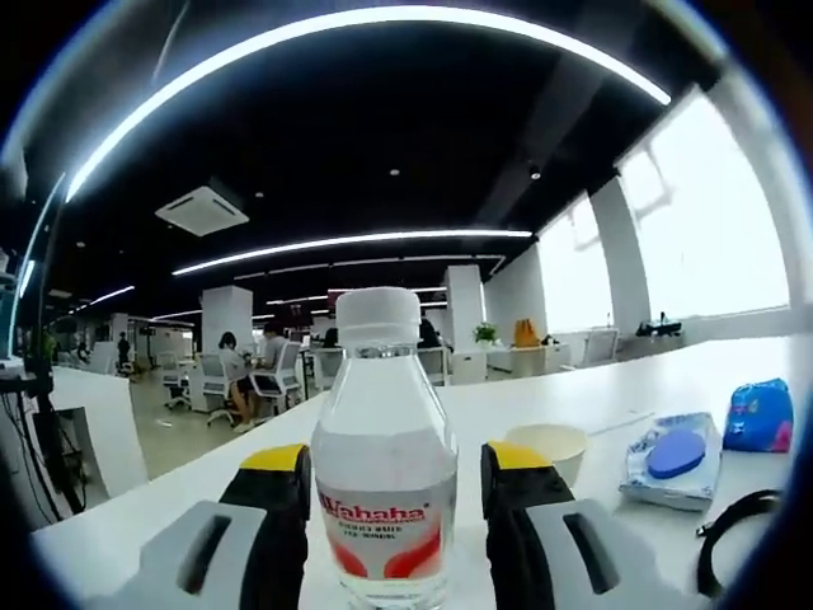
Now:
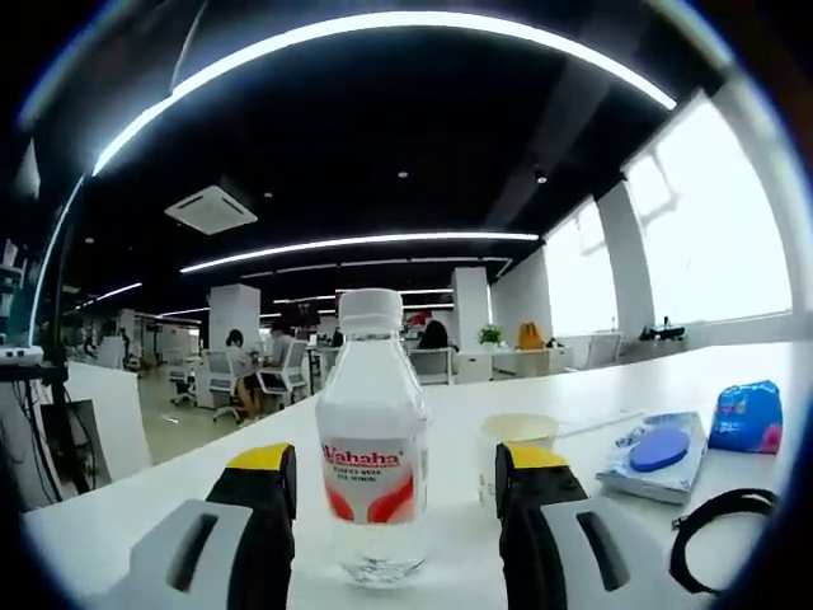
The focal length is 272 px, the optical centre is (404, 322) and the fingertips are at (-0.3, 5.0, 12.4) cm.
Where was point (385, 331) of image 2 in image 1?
[399, 344]
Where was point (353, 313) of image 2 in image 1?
[358, 322]
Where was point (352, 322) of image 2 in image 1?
[356, 332]
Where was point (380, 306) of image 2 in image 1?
[391, 314]
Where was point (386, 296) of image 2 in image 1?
[399, 302]
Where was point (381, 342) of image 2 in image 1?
[395, 359]
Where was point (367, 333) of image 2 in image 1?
[377, 348]
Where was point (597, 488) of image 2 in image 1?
[616, 499]
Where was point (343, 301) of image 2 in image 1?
[341, 305]
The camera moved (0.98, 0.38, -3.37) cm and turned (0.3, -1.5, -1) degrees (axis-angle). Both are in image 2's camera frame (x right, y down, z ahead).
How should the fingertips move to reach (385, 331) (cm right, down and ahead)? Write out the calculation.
In image 1: (399, 344)
Lens distortion: small
Without the rotation = (399, 344) rotated by (-0.3, 1.5, 1) degrees = (406, 345)
Parallax in x = 406 - 385 = 21 px
Pixels from centre = 406 - 404 = 2 px
Depth = (focal length * move right - pixels from centre * move ahead) / parallax = (272 * 0.98 - 2 * (-3.37)) / 21 = (266.56 - (-6.74)) / 21 = 273.3 / 21 = 13.0 cm
Right of the camera = (x - centre x) * depth / focal length = (385 - 404) * 13.0 / 272 = -0.9 cm
Down from the camera = (y - centre y) * depth / focal length = (331 - 322) * 13.0 / 272 = 0.4 cm
From the fingertips = (right, down, depth) - fingertips = (-0.9, 0.4, 13.0) - (-0.3, 5.0, 12.4) = (-0.6, -4.6, 0.6) cm
Between the fingers? no
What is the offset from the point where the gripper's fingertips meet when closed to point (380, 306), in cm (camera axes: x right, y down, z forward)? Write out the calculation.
In image 1: (391, 314)
Lens distortion: small
Without the rotation = (391, 314) rotated by (-0.3, 1.5, 1) degrees = (398, 315)
Parallax in x = 398 - 380 = 18 px
Pixels from centre = 398 - 404 = -6 px
Depth = (focal length * move right - pixels from centre * move ahead) / parallax = (272 * 0.98 - (-6) * (-3.37)) / 18 = (266.56 - 20.22) / 18 = 246.34 / 18 = 13.7 cm
Right of the camera = (x - centre x) * depth / focal length = (380 - 404) * 13.7 / 272 = -1.2 cm
Down from the camera = (y - centre y) * depth / focal length = (306 - 322) * 13.7 / 272 = -0.8 cm
From the fingertips = (right, down, depth) - fingertips = (-1.2, -0.8, 13.7) - (-0.3, 5.0, 12.4) = (-0.9, -5.8, 1.3) cm
Between the fingers? no
